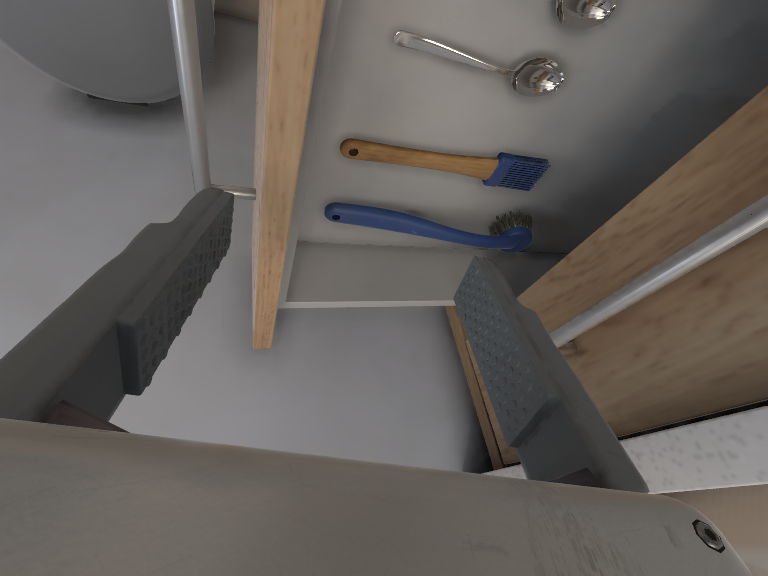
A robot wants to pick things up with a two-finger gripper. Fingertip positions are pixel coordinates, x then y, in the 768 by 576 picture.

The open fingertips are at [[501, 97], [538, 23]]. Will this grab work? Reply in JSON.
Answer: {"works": false, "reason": "blocked"}

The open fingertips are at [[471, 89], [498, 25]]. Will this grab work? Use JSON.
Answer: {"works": true}

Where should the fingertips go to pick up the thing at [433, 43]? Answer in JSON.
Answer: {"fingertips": [[464, 77], [482, 35]]}

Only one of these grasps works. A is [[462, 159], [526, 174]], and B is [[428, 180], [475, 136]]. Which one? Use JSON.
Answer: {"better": "B", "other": "too_narrow"}

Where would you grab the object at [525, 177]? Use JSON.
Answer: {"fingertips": [[440, 175], [459, 141]]}

